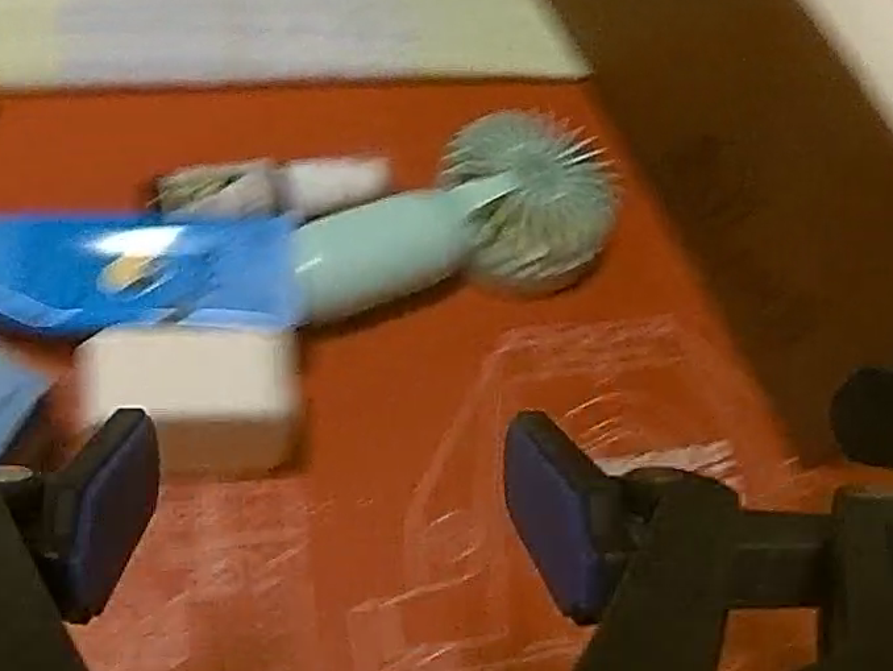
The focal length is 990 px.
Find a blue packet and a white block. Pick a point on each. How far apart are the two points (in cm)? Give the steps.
Blue packet: at (107, 262), depth: about 30.1 cm
White block: at (189, 390), depth: about 25.5 cm
Offset in the image plane: about 4.4 cm
Depth offset = 30.1 - 25.5 = 4.6 cm
Distance = sqrt(offset in the image plane^2 + depth offset^2) = sqrt(4.4^2 + 4.6^2) = 6.4 cm
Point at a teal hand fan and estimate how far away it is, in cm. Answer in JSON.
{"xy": [464, 230], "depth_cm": 33.0}
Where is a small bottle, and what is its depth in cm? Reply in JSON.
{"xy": [269, 182], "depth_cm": 33.3}
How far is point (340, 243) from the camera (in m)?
0.314
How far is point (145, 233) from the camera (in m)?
0.309
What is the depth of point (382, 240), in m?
0.319
